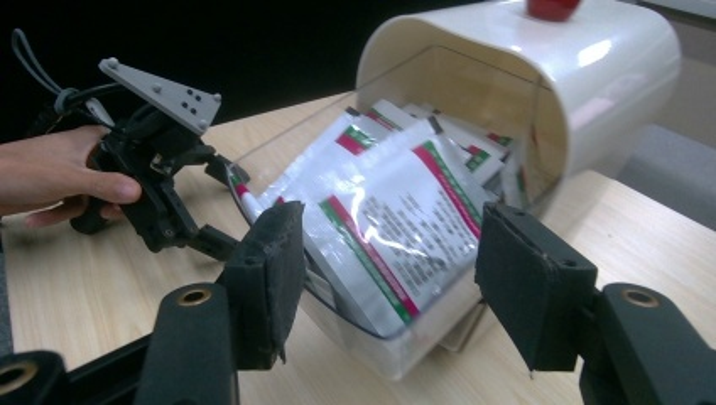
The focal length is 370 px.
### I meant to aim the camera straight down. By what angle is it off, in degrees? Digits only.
48

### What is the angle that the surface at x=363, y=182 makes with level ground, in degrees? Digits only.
24

